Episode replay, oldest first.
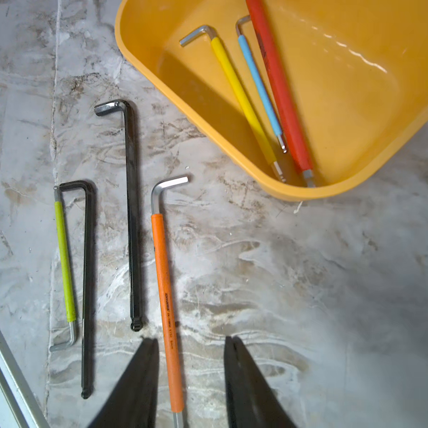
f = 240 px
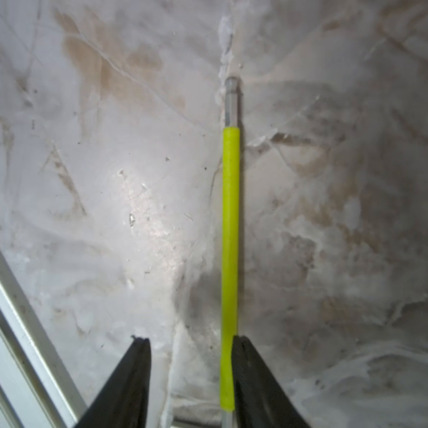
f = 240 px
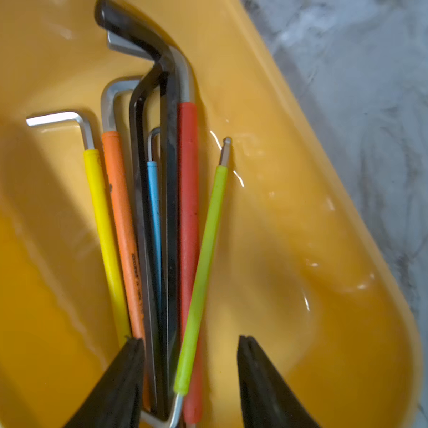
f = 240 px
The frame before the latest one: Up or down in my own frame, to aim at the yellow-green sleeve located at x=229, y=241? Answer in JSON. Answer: {"result": "up"}
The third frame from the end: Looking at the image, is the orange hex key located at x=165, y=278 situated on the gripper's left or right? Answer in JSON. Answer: {"result": "left"}
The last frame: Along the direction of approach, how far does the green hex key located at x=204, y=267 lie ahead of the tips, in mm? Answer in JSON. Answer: {"result_mm": 49}
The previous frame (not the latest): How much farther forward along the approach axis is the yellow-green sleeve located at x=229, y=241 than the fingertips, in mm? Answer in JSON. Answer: {"result_mm": 26}
